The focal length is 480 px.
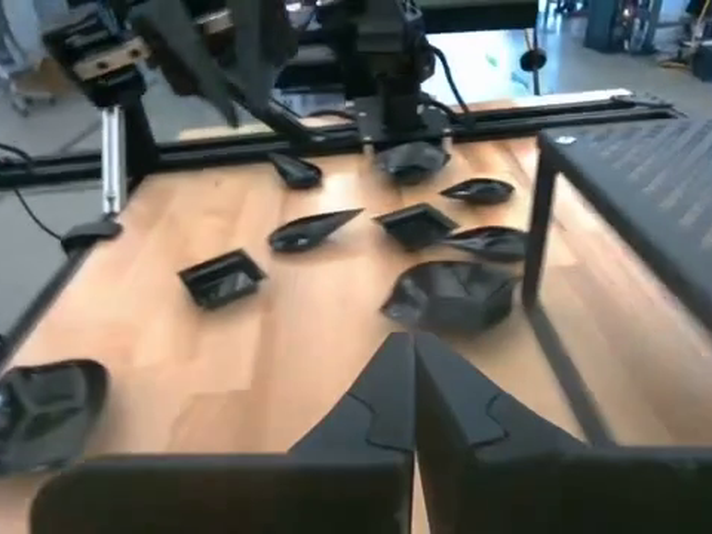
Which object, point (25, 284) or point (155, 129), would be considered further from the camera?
point (25, 284)

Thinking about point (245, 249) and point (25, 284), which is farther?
point (25, 284)

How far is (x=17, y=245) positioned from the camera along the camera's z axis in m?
2.294

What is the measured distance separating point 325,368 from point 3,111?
487.5cm

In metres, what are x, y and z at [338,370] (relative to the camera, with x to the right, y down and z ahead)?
(-0.012, 0.072, 0.335)

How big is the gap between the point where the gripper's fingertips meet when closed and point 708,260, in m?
0.141

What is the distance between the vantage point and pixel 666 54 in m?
3.685

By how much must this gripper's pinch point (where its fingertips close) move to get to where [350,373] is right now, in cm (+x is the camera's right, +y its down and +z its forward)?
(-1.6, 5.4, 22.3)

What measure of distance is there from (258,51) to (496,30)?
79.9 centimetres

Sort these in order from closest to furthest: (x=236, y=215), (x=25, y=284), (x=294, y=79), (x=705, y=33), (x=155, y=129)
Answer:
1. (x=236, y=215)
2. (x=155, y=129)
3. (x=294, y=79)
4. (x=25, y=284)
5. (x=705, y=33)

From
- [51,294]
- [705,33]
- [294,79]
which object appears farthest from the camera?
[705,33]

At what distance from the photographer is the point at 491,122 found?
680mm

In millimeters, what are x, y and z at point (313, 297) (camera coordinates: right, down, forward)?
(-35, 26, 405)

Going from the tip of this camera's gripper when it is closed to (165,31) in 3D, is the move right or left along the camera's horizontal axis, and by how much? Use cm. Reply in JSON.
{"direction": "left", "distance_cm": 11.2}

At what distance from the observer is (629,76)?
3543mm

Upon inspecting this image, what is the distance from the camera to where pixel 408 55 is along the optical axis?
1.925 ft

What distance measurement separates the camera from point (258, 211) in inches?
21.42

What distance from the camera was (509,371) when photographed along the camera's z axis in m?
0.320

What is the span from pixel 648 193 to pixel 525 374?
0.143 m

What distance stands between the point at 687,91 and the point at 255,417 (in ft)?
12.935

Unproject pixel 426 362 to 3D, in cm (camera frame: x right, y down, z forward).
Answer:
(1.3, 1.7, 8.7)

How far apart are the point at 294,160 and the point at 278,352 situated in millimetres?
325

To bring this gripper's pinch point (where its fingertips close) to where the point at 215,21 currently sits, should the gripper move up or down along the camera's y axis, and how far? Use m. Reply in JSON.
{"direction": "up", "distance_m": 0.159}

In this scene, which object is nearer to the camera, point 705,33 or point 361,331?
point 361,331

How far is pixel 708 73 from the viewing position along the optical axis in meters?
3.387

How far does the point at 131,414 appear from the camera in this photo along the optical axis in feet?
1.045

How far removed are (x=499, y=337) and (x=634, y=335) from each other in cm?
9.4
